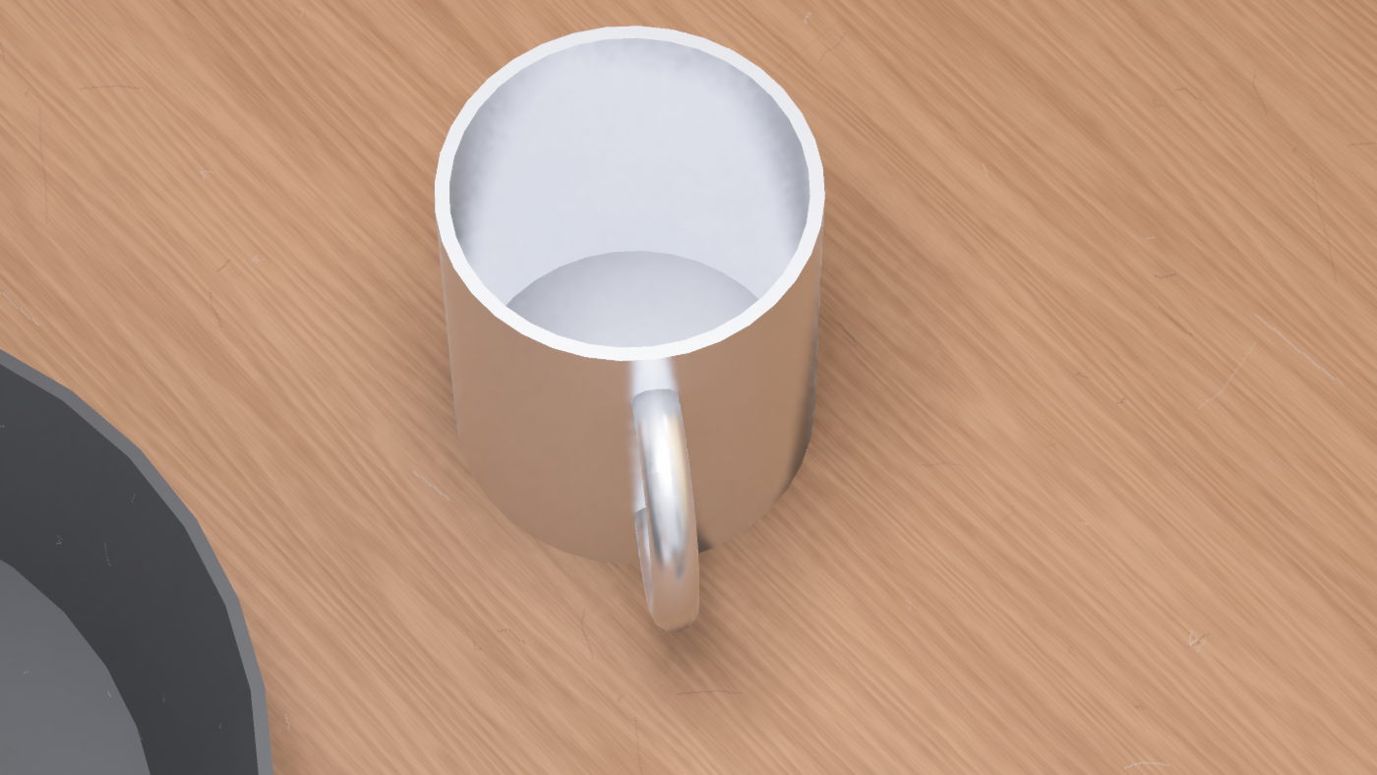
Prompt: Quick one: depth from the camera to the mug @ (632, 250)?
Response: Approximately 40.5 inches.

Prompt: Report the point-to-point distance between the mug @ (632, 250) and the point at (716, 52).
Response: Roughly 3.5 inches in a straight line.

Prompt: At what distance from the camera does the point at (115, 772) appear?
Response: About 38.0 inches.

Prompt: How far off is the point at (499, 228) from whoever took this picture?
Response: Looks like 39.0 inches.

